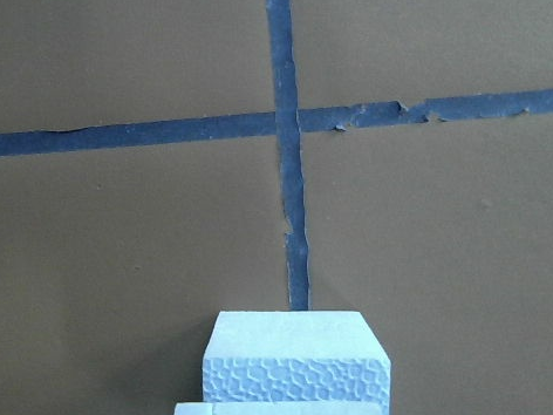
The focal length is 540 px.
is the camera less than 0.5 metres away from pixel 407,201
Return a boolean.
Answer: True
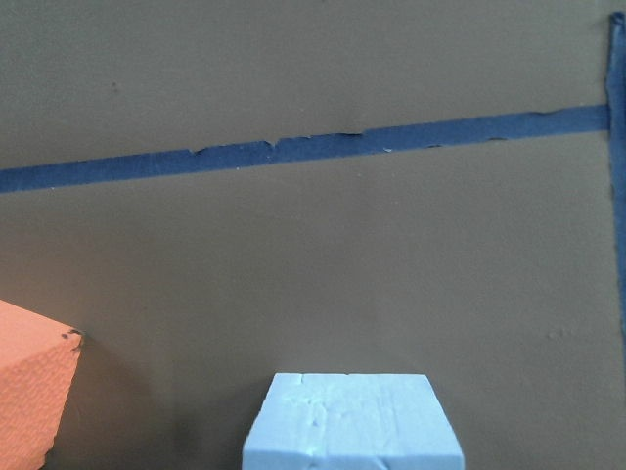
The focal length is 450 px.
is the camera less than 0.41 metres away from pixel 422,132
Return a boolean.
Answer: True
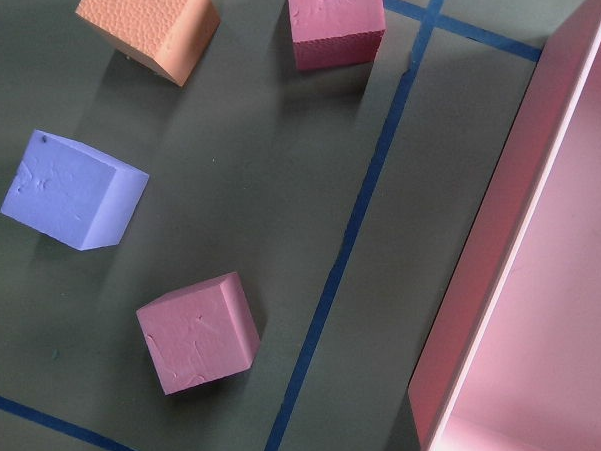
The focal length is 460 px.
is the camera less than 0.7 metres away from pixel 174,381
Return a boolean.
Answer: True
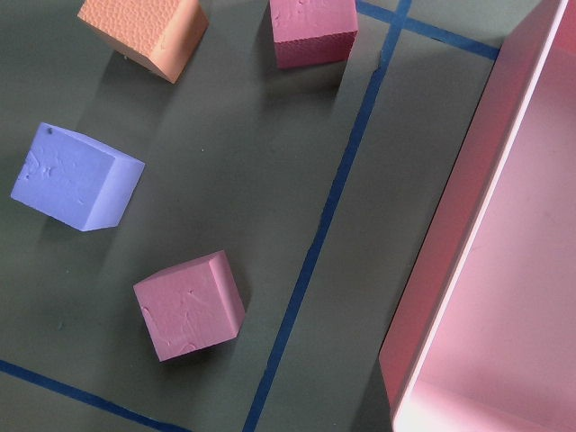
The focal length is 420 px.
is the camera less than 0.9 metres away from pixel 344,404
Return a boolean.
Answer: True
